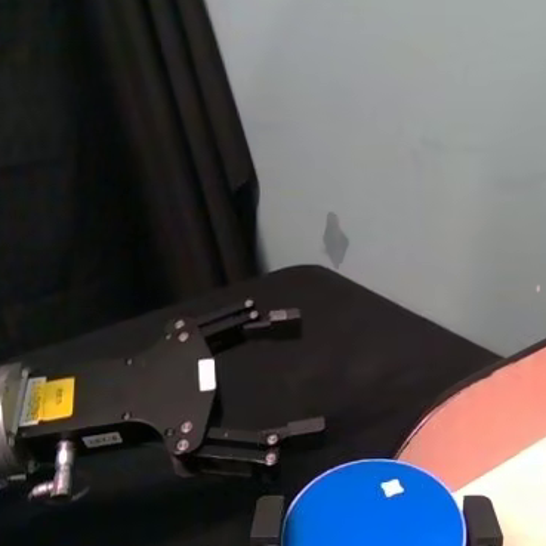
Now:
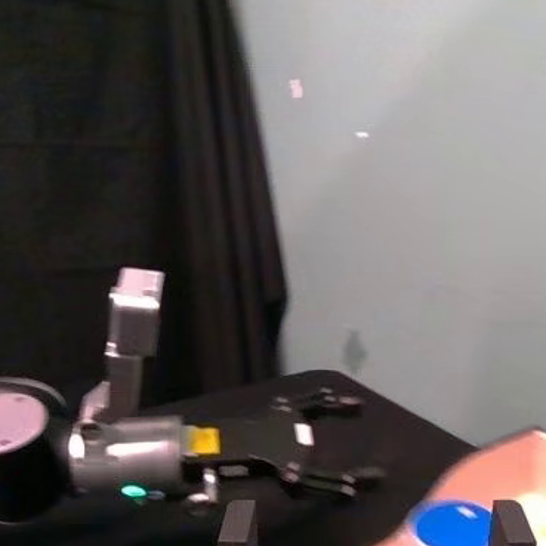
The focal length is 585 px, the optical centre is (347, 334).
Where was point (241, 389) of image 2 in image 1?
[204, 298]
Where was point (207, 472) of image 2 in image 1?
[62, 447]
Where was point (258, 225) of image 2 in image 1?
[206, 93]
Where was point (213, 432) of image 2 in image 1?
[68, 386]
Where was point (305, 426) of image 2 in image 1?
[210, 362]
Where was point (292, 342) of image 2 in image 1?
[268, 234]
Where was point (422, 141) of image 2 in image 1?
out of view
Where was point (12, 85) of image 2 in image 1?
out of view
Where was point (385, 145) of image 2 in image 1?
out of view
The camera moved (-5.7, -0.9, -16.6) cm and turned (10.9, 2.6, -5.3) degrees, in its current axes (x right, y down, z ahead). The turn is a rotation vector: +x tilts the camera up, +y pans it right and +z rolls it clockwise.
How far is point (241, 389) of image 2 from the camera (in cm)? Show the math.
Same point in image 1: (204, 298)
Lens distortion: small
Without the rotation = (204, 298) rotated by (-10.9, -2.6, 5.3) degrees = (174, 395)
Parallax in x = 174 - 241 = -67 px
Pixels from centre = 174 - 347 = -173 px
Depth = (focal length · move right - pixels from centre · move ahead) / parallax = (585 · (-5.7) - (-173) · (-16.6)) / (-67) = (-3334.5 - 2871.8) / (-67) = -6206.3 / (-67) = 92.6 cm
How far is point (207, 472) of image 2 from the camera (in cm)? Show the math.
Same point in image 1: (62, 447)
Lens distortion: small
Without the rotation = (62, 447) rotated by (-10.9, -2.6, 5.3) degrees = (-4, 542)
Parallax in x = -4 - 207 = -211 px
Pixels from centre = -4 - 347 = -351 px
Depth = (focal length · move right - pixels from centre · move ahead) / parallax = (585 · (-5.7) - (-351) · (-16.6)) / (-211) = (-3334.5 - 5826.6) / (-211) = -9161.1 / (-211) = 43.4 cm
